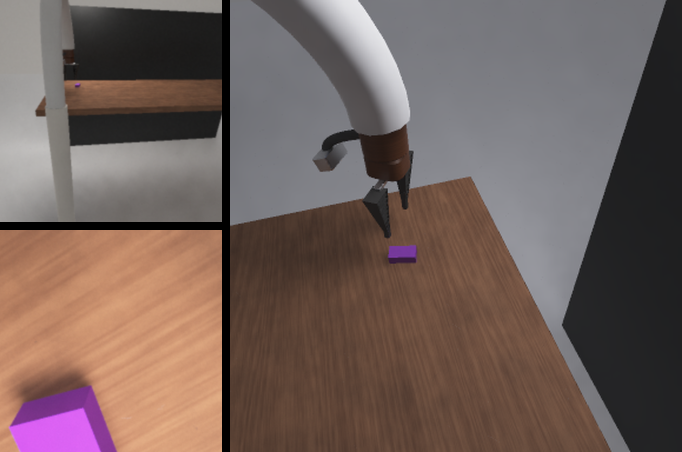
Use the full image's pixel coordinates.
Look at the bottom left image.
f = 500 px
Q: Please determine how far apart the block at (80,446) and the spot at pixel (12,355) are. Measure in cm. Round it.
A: 4 cm.
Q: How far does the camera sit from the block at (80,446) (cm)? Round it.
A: 16 cm.
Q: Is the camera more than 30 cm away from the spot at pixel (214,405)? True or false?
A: False.
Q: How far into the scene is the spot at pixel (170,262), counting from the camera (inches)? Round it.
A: 6 in.
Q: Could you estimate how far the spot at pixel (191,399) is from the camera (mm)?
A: 163 mm.
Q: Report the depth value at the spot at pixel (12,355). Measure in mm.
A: 165 mm.
